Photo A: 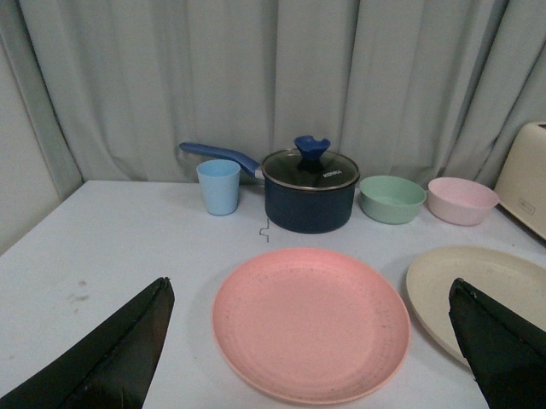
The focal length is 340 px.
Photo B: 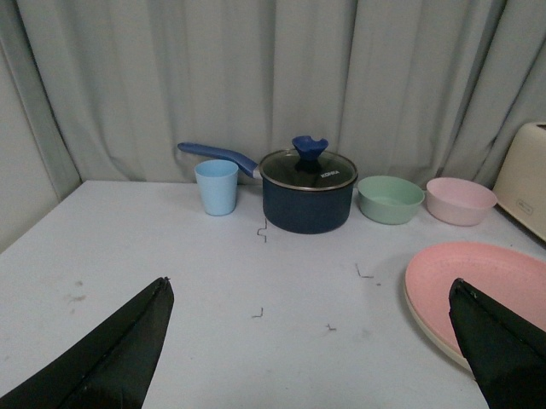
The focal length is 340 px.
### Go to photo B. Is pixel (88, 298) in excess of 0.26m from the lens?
yes

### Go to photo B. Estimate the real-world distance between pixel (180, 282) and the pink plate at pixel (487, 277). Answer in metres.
about 0.428m

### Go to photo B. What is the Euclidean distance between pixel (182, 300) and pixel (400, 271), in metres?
about 0.313m

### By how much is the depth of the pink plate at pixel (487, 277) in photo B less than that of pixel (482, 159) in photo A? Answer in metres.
0.196m

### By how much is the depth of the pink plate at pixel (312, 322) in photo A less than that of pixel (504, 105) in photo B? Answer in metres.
0.177m

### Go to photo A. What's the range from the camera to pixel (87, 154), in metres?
about 0.680m

